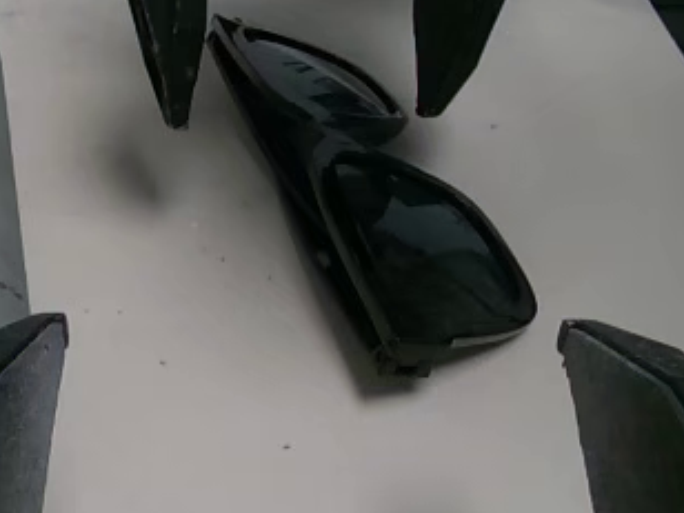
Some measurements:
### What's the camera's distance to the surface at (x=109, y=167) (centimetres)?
It's roughly 24.4 centimetres from the lens.

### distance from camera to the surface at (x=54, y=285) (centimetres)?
20.6 centimetres, roughly.

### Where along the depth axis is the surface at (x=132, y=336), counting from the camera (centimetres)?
About 19.6 centimetres.

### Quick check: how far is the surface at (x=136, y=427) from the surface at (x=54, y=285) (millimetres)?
49 millimetres or so.

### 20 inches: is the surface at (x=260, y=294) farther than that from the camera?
no

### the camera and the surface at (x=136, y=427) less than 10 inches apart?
yes

